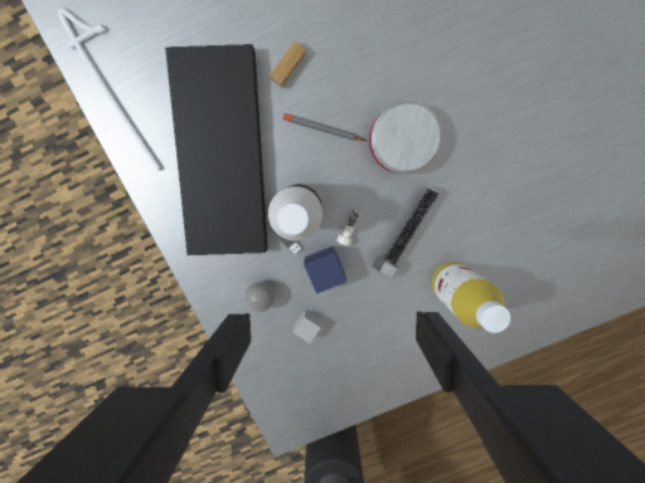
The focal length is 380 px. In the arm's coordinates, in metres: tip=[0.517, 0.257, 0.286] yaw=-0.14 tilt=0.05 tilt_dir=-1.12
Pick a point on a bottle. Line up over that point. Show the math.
Bottle: pixel (296, 211)
Spot straight below the gripper: (323, 213)
Offset right in the picture ≈ -0.027 m
Offset up in the picture ≈ 0.018 m
Picture right, in the arm's axes = (cos(yaw), sin(yaw)) = (cos(-0.14), sin(-0.14)) = (0.990, -0.140)
Picture up, in the arm's axes = (-sin(yaw), cos(yaw)) = (0.140, 0.990)
Move = offset right * picture right + offset up * picture up = -0.027 * (0.990, -0.140) + 0.018 * (0.140, 0.990) = (-0.024, 0.022) m
New position = tip + move = (0.517, 0.257) + (-0.024, 0.022) = (0.493, 0.279) m
Length of the move = sqrt((-0.024)^2 + 0.022^2) = 0.033 m
Lined up before the move (within 0.02 m)? 0.033 >= 0.02, so no
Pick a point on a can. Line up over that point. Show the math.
Can: pixel (406, 137)
Spot straight below the gripper: (323, 213)
Offset right in the picture ≈ 0.100 m
Offset up in the picture ≈ 0.093 m
Picture right, in the arm's axes = (cos(yaw), sin(yaw)) = (cos(-0.14), sin(-0.14)) = (0.990, -0.140)
Picture up, in the arm's axes = (-sin(yaw), cos(yaw)) = (0.140, 0.990)
Move = offset right * picture right + offset up * picture up = 0.100 * (0.990, -0.140) + 0.093 * (0.140, 0.990) = (0.112, 0.078) m
New position = tip + move = (0.517, 0.257) + (0.112, 0.078) = (0.629, 0.335) m
Length of the move = sqrt(0.112^2 + 0.078^2) = 0.136 m
Lined up before the move (within 0.02 m)? 0.136 >= 0.02, so no
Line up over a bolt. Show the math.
Bolt: pixel (348, 229)
Spot straight below the gripper: (323, 213)
Offset right in the picture ≈ 0.032 m
Offset up in the picture ≈ -0.020 m
Picture right, in the arm's axes = (cos(yaw), sin(yaw)) = (cos(-0.14), sin(-0.14)) = (0.990, -0.140)
Picture up, in the arm's axes = (-sin(yaw), cos(yaw)) = (0.140, 0.990)
Move = offset right * picture right + offset up * picture up = 0.032 * (0.990, -0.140) + (-0.020) * (0.140, 0.990) = (0.029, -0.024) m
New position = tip + move = (0.517, 0.257) + (0.029, -0.024) = (0.546, 0.233) m
Length of the move = sqrt(0.029^2 + (-0.024)^2) = 0.038 m
Lined up before the move (within 0.02 m)? 0.038 >= 0.02, so no
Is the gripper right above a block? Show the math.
Block: pixel (324, 269)
Spot straight below the gripper: (323, 213)
Offset right in the picture ≈ -0.001 m
Offset up in the picture ≈ -0.066 m
Picture right, in the arm's axes = (cos(yaw), sin(yaw)) = (cos(-0.14), sin(-0.14)) = (0.990, -0.140)
Picture up, in the arm's axes = (-sin(yaw), cos(yaw)) = (0.140, 0.990)
Move = offset right * picture right + offset up * picture up = -0.001 * (0.990, -0.140) + (-0.066) * (0.140, 0.990) = (-0.010, -0.065) m
New position = tip + move = (0.517, 0.257) + (-0.010, -0.065) = (0.507, 0.192) m
Length of the move = sqrt((-0.010)^2 + (-0.065)^2) = 0.066 m
Lined up (within 0.02 m)? 0.066 >= 0.02, so no
